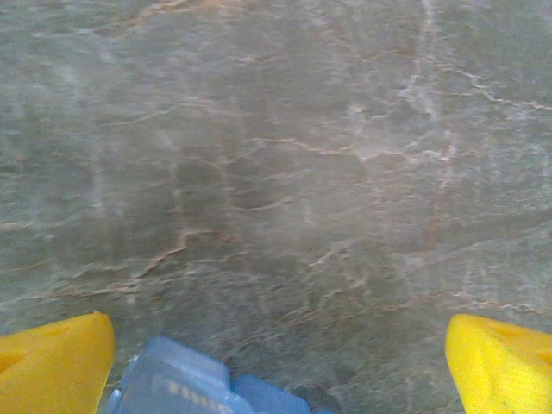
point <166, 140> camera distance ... 10 cm.
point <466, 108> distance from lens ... 11 cm.
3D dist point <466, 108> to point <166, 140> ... 10 cm.
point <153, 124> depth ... 10 cm.
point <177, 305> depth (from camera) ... 10 cm.
